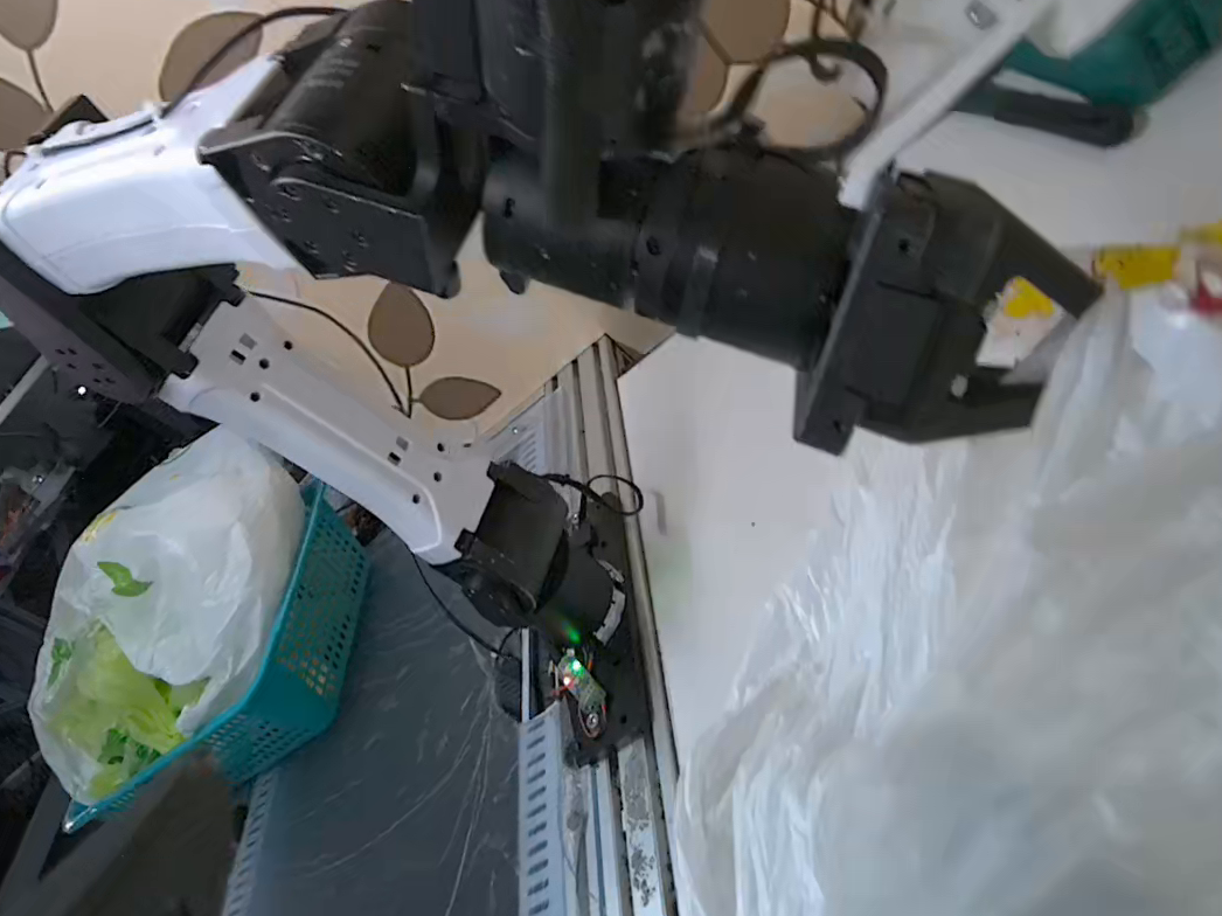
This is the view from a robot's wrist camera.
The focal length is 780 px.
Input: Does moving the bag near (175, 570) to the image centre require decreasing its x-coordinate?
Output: no
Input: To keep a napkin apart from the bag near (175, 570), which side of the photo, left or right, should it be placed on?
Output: right
